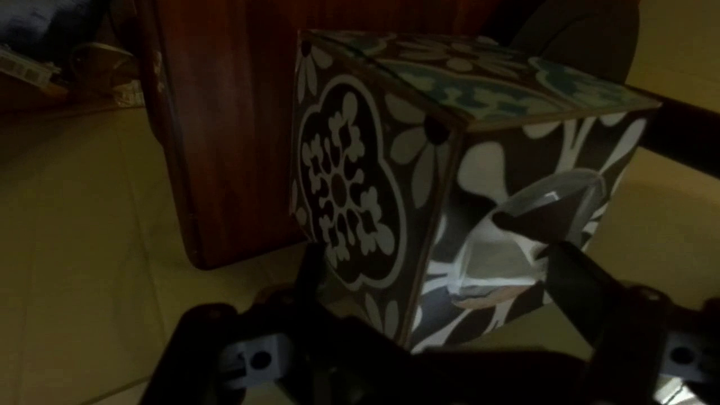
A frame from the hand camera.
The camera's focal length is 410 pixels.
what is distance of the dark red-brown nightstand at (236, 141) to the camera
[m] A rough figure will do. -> Roughly 0.22 m.
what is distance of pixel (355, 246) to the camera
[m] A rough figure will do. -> Roughly 0.19 m.
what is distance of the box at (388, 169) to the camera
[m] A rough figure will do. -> Roughly 0.15 m.
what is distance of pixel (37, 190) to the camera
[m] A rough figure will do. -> Roughly 0.43 m.
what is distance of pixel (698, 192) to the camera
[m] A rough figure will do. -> Roughly 0.44 m.
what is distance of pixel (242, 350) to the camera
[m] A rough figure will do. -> Roughly 0.11 m.
